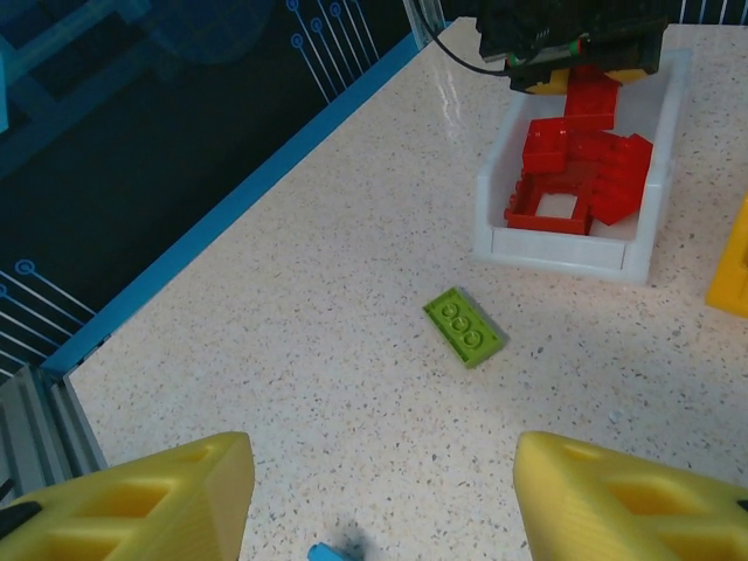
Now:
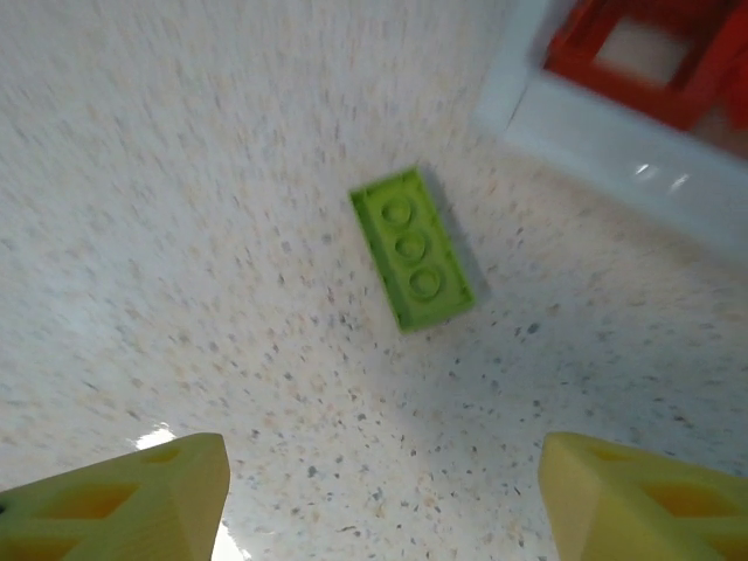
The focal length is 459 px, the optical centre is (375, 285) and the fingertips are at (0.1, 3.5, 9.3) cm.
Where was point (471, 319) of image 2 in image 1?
[504, 354]
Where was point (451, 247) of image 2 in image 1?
[482, 320]
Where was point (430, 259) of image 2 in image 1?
[472, 328]
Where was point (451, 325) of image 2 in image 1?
[494, 360]
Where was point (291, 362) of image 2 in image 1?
[410, 402]
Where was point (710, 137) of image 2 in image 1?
[598, 234]
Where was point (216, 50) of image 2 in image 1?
[340, 265]
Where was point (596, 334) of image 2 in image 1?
[576, 344]
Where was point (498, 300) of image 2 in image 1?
[516, 341]
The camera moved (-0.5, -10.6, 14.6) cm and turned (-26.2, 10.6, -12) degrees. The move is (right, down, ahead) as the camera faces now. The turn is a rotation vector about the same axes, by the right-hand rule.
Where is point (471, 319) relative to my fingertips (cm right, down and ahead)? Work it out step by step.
Same point in image 1: (504, 354)
Lens distortion: small
With the camera's turn undone = (504, 354) rotated by (26.2, -10.6, 12) degrees = (423, 158)
Parallax in y = 158 - 319 = -161 px
Pixels from centre = 158 - 285 = -127 px
Depth = (focal length * move down - pixels from centre * move ahead) / parallax = (459 * (-10.6) - (-127) * 14.6) / (-161) = (-4865.4 - (-1854.2)) / (-161) = -3011.2 / (-161) = 18.7 cm
Right of the camera = (x - centre x) * depth / focal length = (471 - 375) * 18.7 / 459 = 3.9 cm
Down from the camera = (y - centre y) * depth / focal length = (319 - 285) * 18.7 / 459 = 1.4 cm
Offset = (right, down, depth) - fingertips = (3.9, 1.4, 18.7) - (0.1, 3.5, 9.3) = (3.8, -2.1, 9.4) cm
Would the fingertips close on that exact spot? no
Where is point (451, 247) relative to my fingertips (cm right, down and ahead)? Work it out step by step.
Same point in image 1: (482, 320)
Lens distortion: small
With the camera's turn undone = (482, 320) rotated by (26.2, -10.6, 12) degrees = (411, 118)
Parallax in y = 118 - 247 = -129 px
Pixels from centre = 118 - 285 = -167 px
Depth = (focal length * move down - pixels from centre * move ahead) / parallax = (459 * (-10.6) - (-167) * 14.6) / (-129) = (-4865.4 - (-2438.2)) / (-129) = -2427.2 / (-129) = 18.8 cm
Right of the camera = (x - centre x) * depth / focal length = (451 - 375) * 18.8 / 459 = 3.1 cm
Down from the camera = (y - centre y) * depth / focal length = (247 - 285) * 18.8 / 459 = -1.6 cm
Offset = (right, down, depth) - fingertips = (3.1, -1.6, 18.8) - (0.1, 3.5, 9.3) = (3.0, -5.1, 9.5) cm
Would the fingertips close on that exact spot? no
